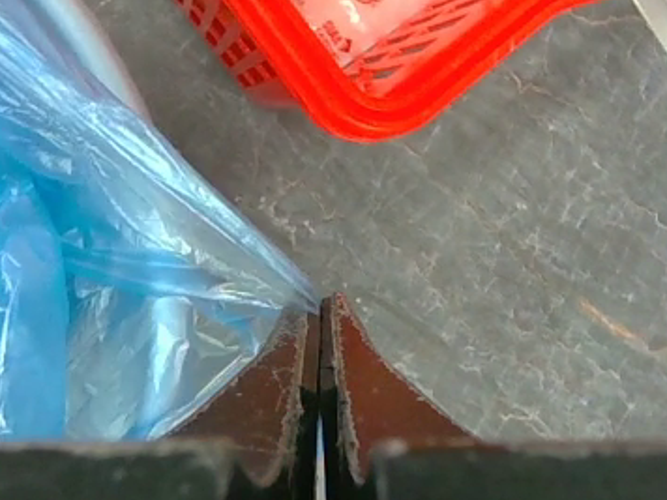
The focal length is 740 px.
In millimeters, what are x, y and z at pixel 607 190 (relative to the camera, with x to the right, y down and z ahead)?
(196, -43, 523)

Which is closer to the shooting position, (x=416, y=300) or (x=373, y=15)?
(x=373, y=15)

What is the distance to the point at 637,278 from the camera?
1.748 ft

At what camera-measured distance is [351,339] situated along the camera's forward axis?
0.375 feet

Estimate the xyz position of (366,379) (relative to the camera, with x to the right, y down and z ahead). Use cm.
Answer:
(0.4, 1.7, 9.8)

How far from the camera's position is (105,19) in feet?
1.42

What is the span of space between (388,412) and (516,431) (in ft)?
1.50

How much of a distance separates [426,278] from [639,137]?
0.19 m

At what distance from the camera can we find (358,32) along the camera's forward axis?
14.11 inches

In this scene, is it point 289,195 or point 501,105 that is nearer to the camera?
point 289,195

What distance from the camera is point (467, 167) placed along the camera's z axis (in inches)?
19.46

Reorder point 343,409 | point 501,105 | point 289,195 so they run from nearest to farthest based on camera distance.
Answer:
point 343,409 < point 289,195 < point 501,105

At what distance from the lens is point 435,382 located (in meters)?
0.50

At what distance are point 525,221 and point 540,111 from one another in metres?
0.08

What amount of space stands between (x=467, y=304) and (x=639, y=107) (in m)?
0.19

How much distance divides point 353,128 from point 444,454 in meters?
0.20

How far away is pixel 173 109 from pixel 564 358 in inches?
12.46

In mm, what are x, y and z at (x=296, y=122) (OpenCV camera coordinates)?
(-23, -81, 463)

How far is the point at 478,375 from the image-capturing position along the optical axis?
50.5 cm

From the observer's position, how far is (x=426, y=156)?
486mm

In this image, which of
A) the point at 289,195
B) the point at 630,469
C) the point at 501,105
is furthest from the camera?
the point at 501,105

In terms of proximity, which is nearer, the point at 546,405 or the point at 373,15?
the point at 373,15

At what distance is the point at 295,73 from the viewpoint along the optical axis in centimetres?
22.2
